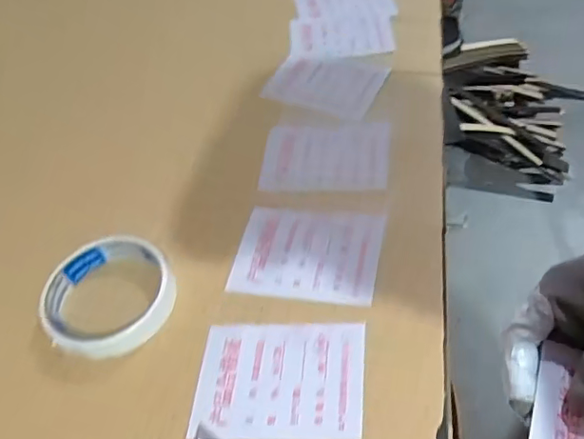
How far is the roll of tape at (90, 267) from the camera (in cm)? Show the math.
Opposite edges: (39, 297), (175, 297)
True size ≈ 9.6 cm
Size in the image = 175 − 39 = 136 px
Focal length ≈ 550 px
Depth = focal length × true size ÷ size in the image = 550 × 9.6 ÷ 136 = 38.8 cm
